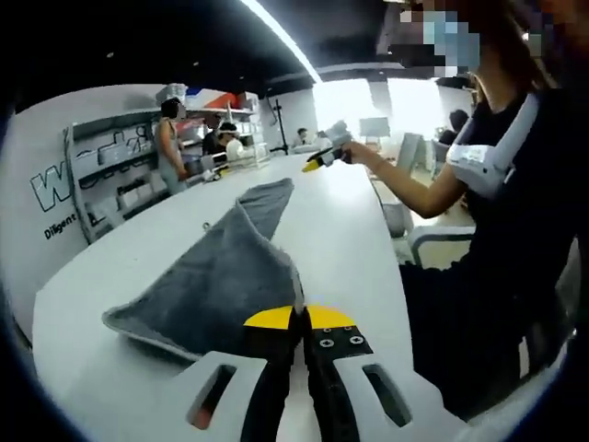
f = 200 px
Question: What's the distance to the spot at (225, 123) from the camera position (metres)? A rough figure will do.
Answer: 2.14 m

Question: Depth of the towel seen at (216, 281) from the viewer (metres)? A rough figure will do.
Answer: 0.25 m

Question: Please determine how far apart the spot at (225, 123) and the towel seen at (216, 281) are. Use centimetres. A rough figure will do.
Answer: 244 cm

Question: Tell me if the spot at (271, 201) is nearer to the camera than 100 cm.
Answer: yes

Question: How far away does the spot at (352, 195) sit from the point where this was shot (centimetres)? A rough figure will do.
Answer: 53 cm

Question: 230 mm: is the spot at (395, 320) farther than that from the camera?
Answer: no

